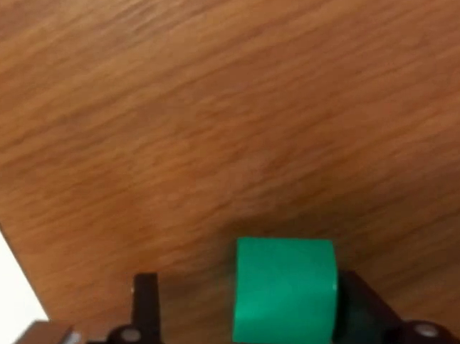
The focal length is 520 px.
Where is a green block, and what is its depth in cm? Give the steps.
Position in the image: (286, 296)
Endpoints: (236, 289), (337, 294)
Apparent size = √((337 - 236)² + (294 - 289)²) = 101 px
Physical size ≈ 2.9 cm
Depth = focal length · physical size / apparent size = 520 · 2.9 / 101 = 14.9 cm
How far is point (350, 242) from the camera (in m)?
0.17
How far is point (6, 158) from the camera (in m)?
0.17
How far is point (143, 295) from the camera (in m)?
0.14
